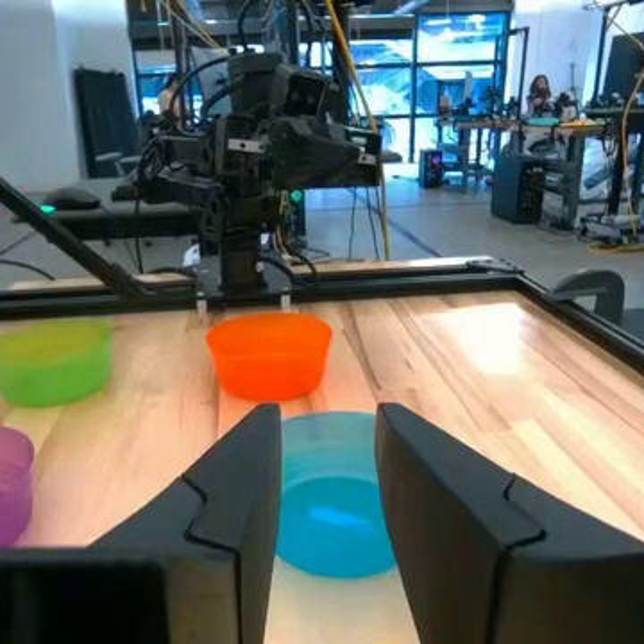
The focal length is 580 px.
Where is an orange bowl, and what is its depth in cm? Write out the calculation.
Position in the image: (260, 365)
Edges: (213, 357), (326, 357)
Size in pixels = 326 - 213 = 113 px
True size: about 10.2 cm
Distance = focal length * true size / size in pixels = 580 * 10.2 / 113 = 52.4 cm
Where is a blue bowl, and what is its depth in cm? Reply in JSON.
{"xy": [331, 517], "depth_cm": 35.1}
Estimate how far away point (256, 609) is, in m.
0.073
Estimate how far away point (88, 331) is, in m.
0.611
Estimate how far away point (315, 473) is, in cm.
37.9
